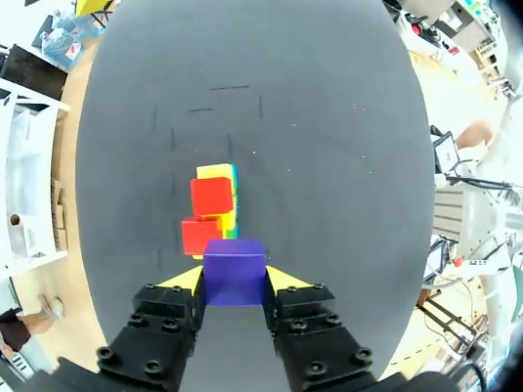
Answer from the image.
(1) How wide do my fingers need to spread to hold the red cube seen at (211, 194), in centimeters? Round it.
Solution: The estimated width of the red cube seen at (211, 194) is 3 centimetres.
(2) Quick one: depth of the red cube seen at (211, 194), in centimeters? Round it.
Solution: The red cube seen at (211, 194) appears at a camera distance of 17 centimetres.
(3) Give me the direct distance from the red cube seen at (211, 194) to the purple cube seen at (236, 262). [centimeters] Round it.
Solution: Measured point to point, the red cube seen at (211, 194) and the purple cube seen at (236, 262) are 8 centimetres apart.
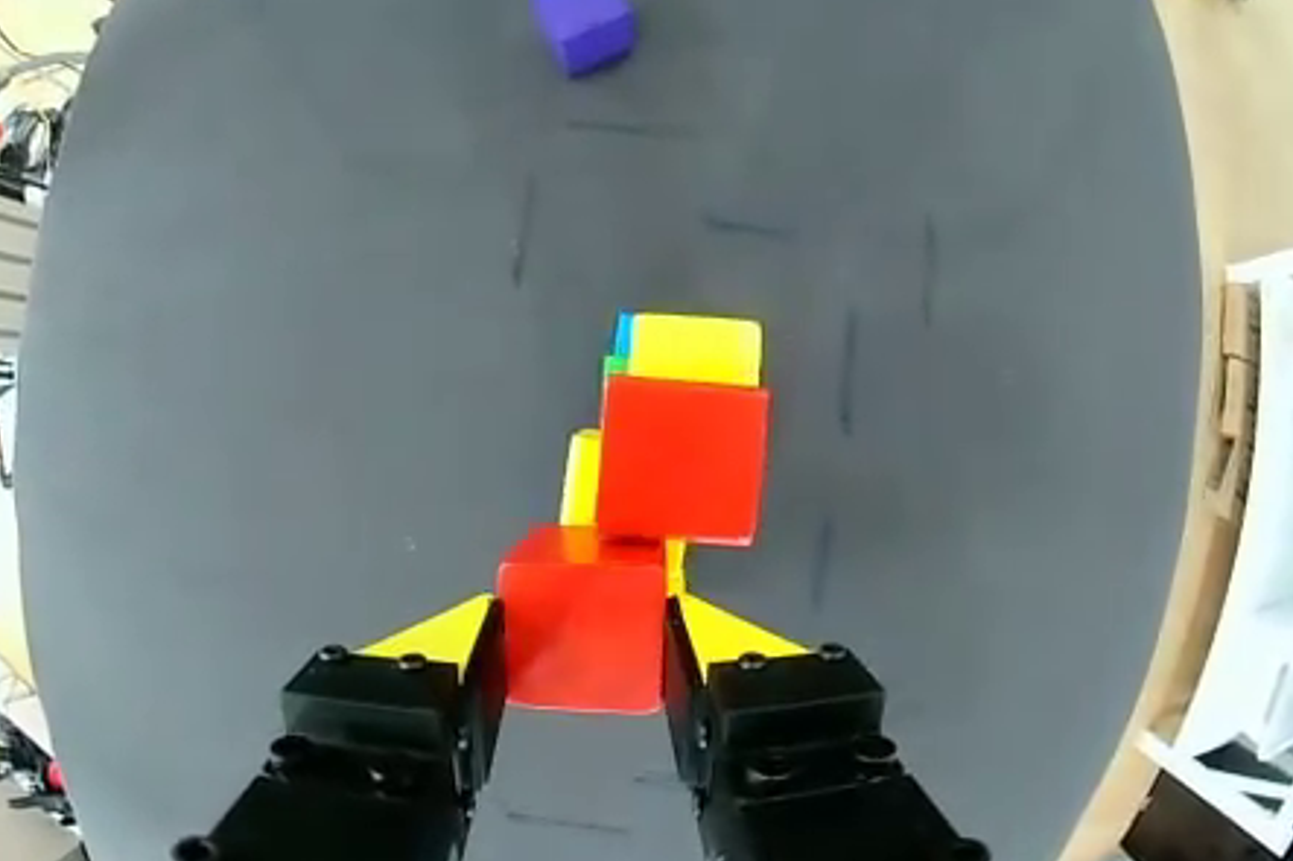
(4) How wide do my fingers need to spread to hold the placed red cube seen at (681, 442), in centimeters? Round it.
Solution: The estimated width of the placed red cube seen at (681, 442) is 3 centimetres.
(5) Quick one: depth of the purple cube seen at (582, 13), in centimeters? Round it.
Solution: The purple cube seen at (582, 13) appears at a camera distance of 21 centimetres.
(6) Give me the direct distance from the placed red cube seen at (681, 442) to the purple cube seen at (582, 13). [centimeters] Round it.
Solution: Measured point to point, the placed red cube seen at (681, 442) and the purple cube seen at (582, 13) are 18 centimetres apart.
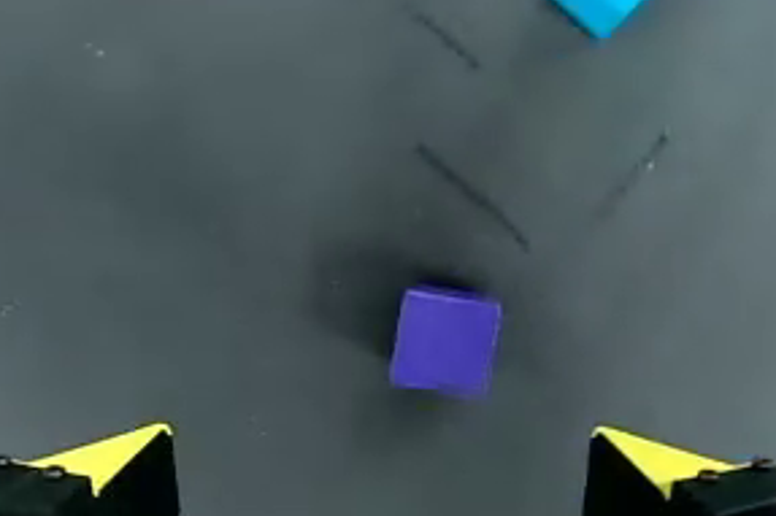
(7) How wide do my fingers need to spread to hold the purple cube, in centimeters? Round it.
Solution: The estimated width of the purple cube is 3 centimetres.
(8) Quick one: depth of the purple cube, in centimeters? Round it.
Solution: The purple cube appears at a camera distance of 17 centimetres.
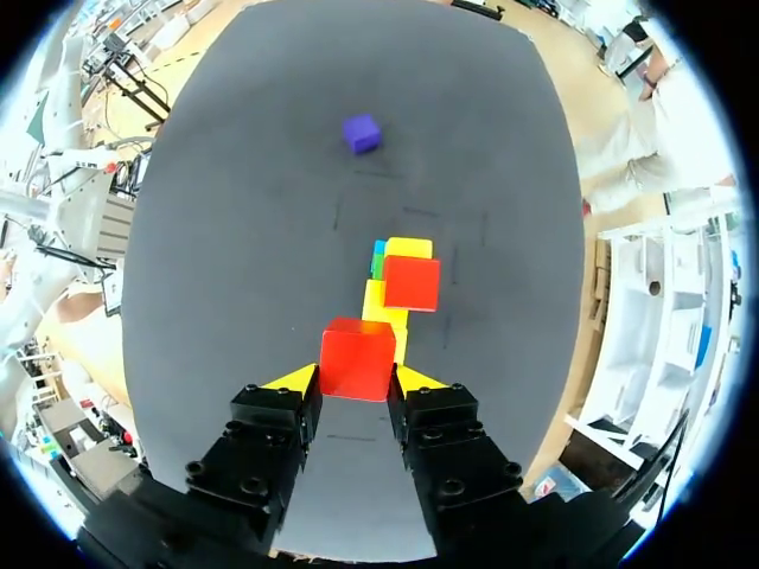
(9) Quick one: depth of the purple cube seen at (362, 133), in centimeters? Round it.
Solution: The purple cube seen at (362, 133) appears at a camera distance of 23 centimetres.
